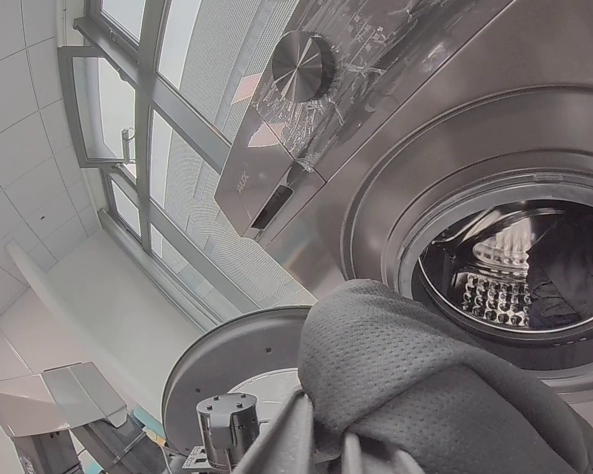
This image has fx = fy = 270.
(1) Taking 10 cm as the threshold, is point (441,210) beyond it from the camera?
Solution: yes
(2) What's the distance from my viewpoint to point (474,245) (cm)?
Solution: I'd estimate 54.0 cm.
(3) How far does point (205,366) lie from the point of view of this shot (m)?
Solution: The depth is 0.353 m.
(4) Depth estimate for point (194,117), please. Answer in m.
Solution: The depth is 1.442 m.
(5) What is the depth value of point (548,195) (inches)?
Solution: The camera is 6.1 in from point (548,195).
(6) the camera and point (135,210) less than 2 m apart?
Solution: no
